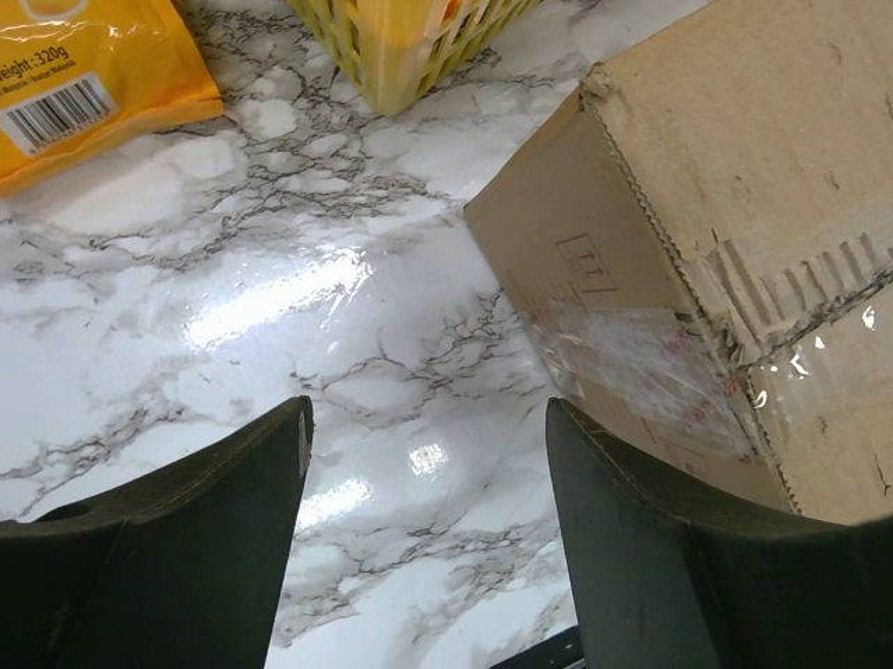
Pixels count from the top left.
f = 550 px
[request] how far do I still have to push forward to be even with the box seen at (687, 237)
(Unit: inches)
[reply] Close to 1.3 in.
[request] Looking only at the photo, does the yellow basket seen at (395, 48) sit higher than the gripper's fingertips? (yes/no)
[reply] Yes.
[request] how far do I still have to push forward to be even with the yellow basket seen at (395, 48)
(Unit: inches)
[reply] Close to 5.0 in.
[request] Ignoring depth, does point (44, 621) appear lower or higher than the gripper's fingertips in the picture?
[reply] Point (44, 621) is lower in the picture.
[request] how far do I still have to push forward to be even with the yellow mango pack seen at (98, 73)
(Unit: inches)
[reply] Close to 6.5 in.
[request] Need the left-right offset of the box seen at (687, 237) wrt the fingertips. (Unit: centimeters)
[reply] About 6.9 cm to the right.
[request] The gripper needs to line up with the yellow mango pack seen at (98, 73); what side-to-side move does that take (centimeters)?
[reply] It's 15.0 cm to the left.
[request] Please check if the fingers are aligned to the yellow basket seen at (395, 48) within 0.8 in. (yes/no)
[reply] no
